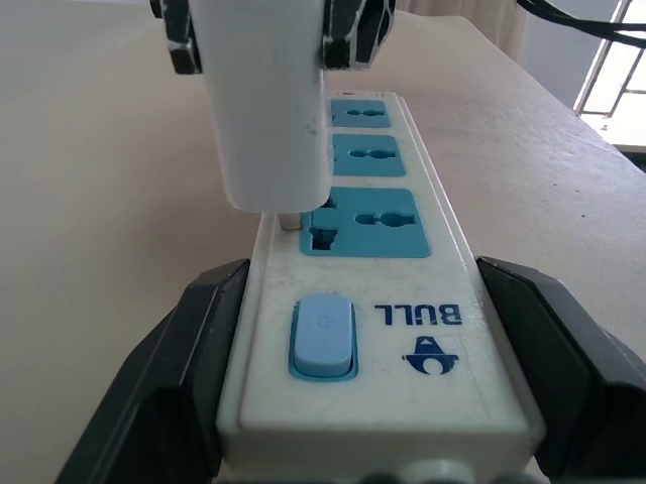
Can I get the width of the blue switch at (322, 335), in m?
about 0.013 m
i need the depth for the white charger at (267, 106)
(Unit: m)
about 0.069 m
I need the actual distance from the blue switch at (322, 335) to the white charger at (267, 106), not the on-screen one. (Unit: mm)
about 43 mm
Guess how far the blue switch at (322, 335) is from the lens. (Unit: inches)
about 3.0 in
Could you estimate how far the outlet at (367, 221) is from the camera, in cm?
about 11.5 cm
